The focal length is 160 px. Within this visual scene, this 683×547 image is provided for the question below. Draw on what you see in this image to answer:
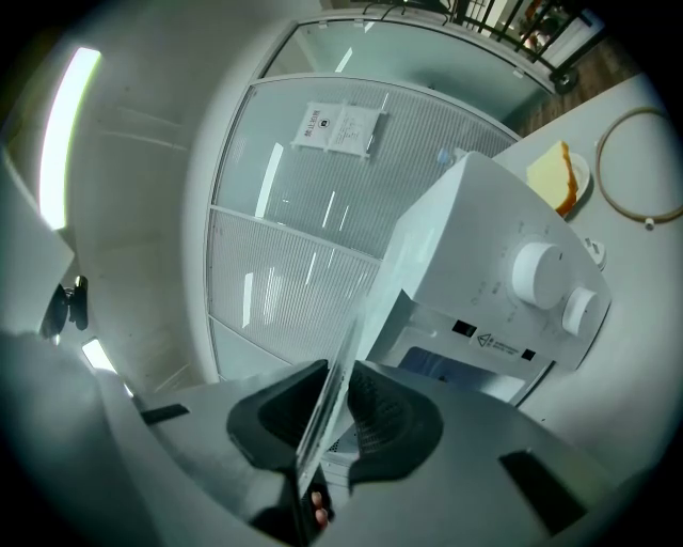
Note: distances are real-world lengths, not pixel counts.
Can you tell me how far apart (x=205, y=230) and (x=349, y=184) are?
1.20 m

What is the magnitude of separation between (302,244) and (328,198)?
0.984ft

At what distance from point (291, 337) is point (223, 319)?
0.76 meters

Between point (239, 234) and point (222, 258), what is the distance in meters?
0.29

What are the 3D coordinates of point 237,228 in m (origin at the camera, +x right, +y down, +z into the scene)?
(-0.742, -0.361, 0.998)

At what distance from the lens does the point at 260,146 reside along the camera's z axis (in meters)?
0.80

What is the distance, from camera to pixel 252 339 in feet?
4.14

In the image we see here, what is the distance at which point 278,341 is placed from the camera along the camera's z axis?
119.1 centimetres

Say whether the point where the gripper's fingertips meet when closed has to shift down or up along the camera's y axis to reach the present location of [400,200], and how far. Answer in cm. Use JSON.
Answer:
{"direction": "up", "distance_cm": 45.0}

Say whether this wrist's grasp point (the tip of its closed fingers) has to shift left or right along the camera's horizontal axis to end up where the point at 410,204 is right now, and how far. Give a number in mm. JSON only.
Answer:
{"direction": "right", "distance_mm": 350}

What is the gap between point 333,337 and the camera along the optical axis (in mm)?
1058

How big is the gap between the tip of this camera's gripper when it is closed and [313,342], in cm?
110.0

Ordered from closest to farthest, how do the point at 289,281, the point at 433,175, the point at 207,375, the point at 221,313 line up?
1. the point at 433,175
2. the point at 289,281
3. the point at 221,313
4. the point at 207,375

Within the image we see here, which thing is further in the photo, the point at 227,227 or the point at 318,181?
the point at 227,227

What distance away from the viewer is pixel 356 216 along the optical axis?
0.81 metres

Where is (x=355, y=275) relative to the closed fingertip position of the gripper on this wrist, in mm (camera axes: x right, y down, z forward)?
(84, -75, 799)

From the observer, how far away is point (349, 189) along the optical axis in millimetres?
781

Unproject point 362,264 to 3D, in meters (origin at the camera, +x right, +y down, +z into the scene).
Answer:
(0.110, -0.080, 0.879)

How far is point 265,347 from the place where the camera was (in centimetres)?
125.2

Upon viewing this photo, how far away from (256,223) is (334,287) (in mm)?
662

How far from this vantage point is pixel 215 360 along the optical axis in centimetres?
155.9

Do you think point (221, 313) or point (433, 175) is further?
point (221, 313)

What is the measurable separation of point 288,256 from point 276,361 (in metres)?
0.93

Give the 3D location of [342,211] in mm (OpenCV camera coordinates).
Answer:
(-1, -363, 822)

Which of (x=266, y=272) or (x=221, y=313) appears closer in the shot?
(x=266, y=272)

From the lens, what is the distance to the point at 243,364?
140.7cm

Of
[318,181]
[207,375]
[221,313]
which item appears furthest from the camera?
[207,375]
